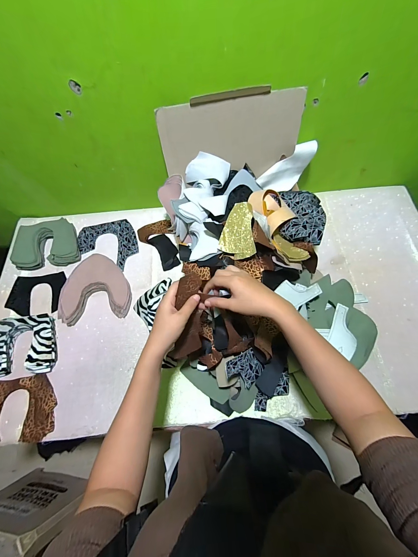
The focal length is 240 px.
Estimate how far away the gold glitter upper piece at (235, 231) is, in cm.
52.4
